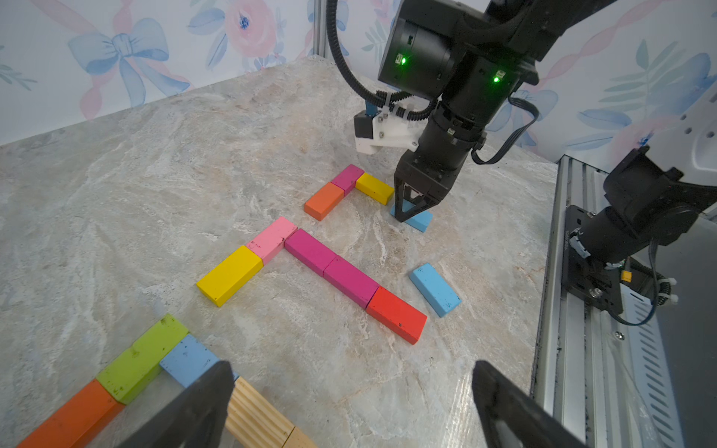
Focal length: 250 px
range to the surface at 532,164: 53.6 cm
the surface at 328,59 or the surface at 437,47 farther away: the surface at 328,59
camera-to-surface at 641,420 distance: 25.3 cm
